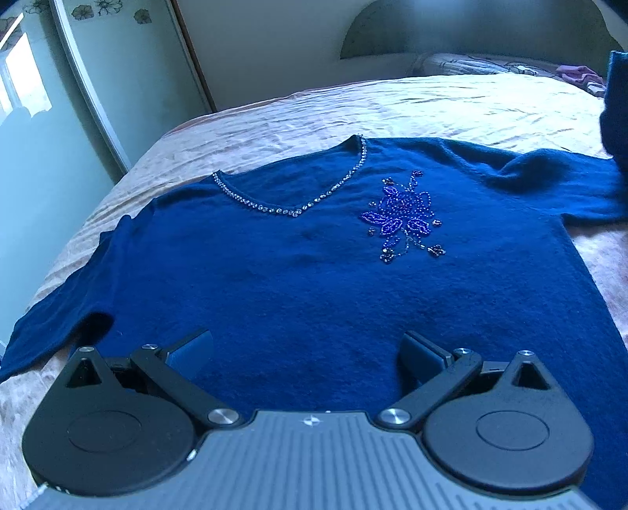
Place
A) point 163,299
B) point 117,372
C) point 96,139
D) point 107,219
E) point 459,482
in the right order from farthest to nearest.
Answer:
point 96,139
point 107,219
point 163,299
point 117,372
point 459,482

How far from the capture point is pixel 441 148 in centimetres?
27.7

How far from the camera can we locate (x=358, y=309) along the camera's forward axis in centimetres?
17.2

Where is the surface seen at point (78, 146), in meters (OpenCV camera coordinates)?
(-0.716, -0.358, 0.641)

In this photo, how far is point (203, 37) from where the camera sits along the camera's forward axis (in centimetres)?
112.4

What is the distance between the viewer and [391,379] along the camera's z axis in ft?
0.440

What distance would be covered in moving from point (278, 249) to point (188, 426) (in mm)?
182

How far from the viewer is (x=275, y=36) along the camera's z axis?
1132mm

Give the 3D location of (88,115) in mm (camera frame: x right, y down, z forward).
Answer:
(-719, -477, 659)

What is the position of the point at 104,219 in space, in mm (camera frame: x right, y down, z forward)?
(-325, -67, 378)

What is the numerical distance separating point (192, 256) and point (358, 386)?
0.605ft

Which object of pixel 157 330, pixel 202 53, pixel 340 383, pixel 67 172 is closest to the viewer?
pixel 340 383

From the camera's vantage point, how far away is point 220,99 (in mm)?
1403

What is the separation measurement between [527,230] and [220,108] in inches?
65.45

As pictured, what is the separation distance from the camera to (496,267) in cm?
16.5

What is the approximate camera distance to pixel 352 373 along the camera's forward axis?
5.60 inches

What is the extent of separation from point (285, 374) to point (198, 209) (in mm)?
227

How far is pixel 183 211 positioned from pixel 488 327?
0.316 metres

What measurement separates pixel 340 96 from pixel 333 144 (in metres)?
0.259

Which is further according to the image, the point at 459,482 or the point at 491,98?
the point at 491,98

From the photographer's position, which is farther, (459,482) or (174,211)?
(174,211)

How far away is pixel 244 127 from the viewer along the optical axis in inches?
19.89
